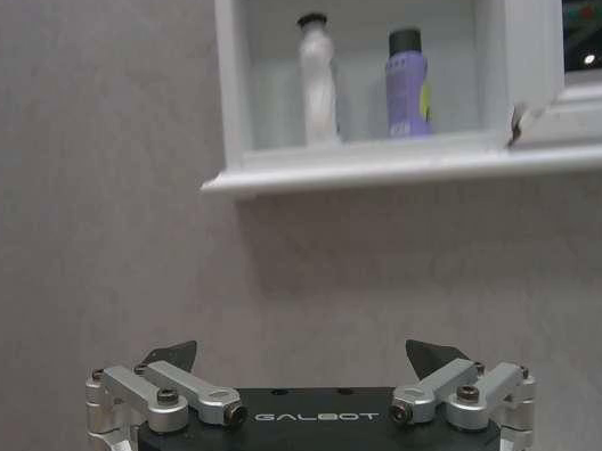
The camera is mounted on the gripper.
Input: Estimate, in the real 3D scene, the distance from the surface at (24, 434) to the cleanser at (319, 79). (Unit: mm) Leave out the unit.
Output: 622
Input: Straight-line distance, the surface at (193, 146) to the surface at (41, 126)? (Unit: mm) Leave out the unit.
Output: 217
Input: what depth is the surface at (193, 146) at
(Unit: mm) Leave out the unit.
Output: 572
